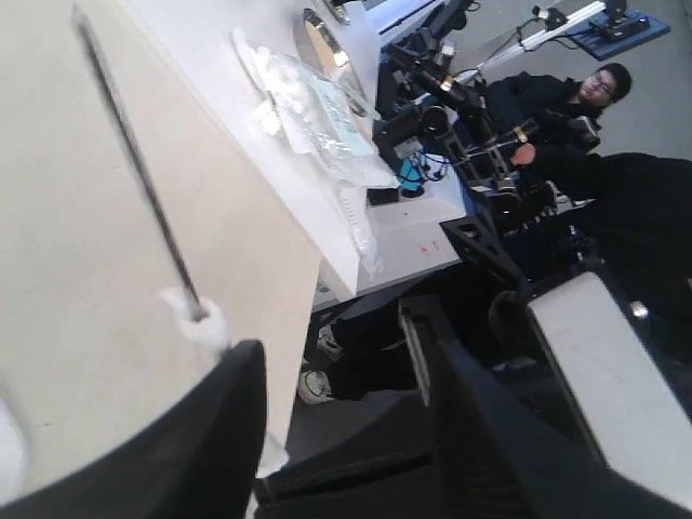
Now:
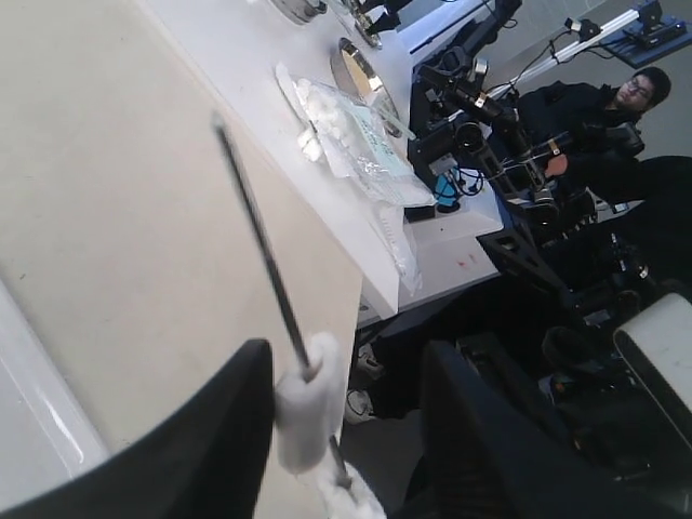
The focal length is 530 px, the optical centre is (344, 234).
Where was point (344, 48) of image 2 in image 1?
[308, 19]
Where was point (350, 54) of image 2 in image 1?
[315, 26]
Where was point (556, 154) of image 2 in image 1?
[523, 141]
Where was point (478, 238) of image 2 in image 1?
[441, 224]
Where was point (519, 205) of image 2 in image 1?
[482, 193]
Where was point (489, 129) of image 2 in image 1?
[455, 114]
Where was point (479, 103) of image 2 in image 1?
[445, 86]
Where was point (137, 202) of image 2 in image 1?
[66, 165]
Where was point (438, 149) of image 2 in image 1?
[403, 132]
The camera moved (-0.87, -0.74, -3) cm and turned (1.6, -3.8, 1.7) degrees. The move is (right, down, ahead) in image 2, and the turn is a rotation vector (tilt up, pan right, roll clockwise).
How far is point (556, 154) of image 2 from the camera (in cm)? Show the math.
Match in image 1: (523, 141)
Lens distortion: small
Without the rotation = (523, 141) rotated by (-1.6, 3.8, -1.7) degrees = (559, 148)
Disparity in y = 148 - 154 = -6 px, too small to triangulate
Estimated depth ≈ 134.3 cm
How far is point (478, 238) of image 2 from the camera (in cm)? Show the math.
Match in image 1: (441, 224)
Lens distortion: small
Without the rotation = (441, 224) rotated by (-1.6, 3.8, -1.7) degrees = (478, 235)
Disparity in y = 235 - 238 = -3 px, too small to triangulate
Estimated depth ≈ 155.3 cm
